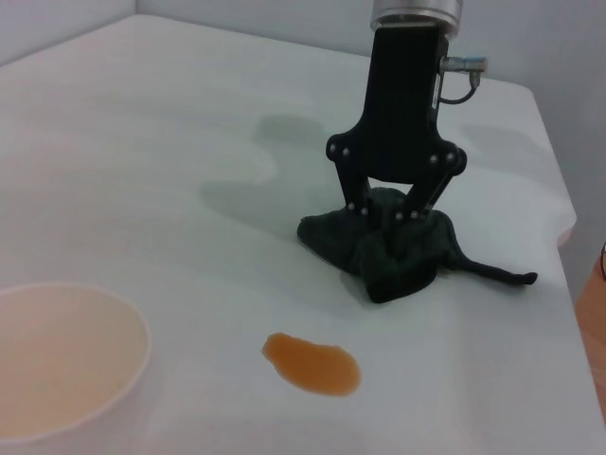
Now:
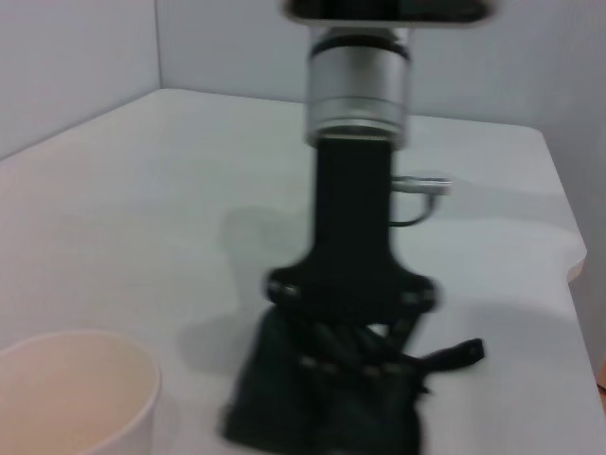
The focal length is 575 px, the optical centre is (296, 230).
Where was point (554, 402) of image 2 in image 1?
[545, 371]
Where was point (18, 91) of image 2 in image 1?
out of view
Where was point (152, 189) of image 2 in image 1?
[129, 124]
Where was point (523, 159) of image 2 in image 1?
[514, 118]
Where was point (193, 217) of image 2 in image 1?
[174, 158]
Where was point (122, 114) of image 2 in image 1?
[96, 39]
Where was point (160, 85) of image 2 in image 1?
[136, 11]
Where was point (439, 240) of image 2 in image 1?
hidden
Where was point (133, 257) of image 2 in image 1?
[110, 197]
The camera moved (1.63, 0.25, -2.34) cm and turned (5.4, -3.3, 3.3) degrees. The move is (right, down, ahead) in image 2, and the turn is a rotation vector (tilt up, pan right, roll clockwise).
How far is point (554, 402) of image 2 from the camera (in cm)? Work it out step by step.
Match in image 1: (545, 371)
Lens distortion: small
With the camera's turn undone = (545, 371) rotated by (-5.4, 3.3, -3.3) degrees = (603, 418)
Shift in x = 603 - 554 = 49 px
Pixels from centre = 603 - 296 = 307 px
Depth = (focal length * move right - pixels from centre * move ahead) / shift = (575 * 1.63 - 307 * (-2.34)) / 49 = (937.25 - (-718.38)) / 49 = 1655.63 / 49 = 33.8 cm
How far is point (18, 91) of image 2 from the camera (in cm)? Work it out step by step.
Match in image 1: out of view, so can't triangulate
Estimated depth: about 63.2 cm
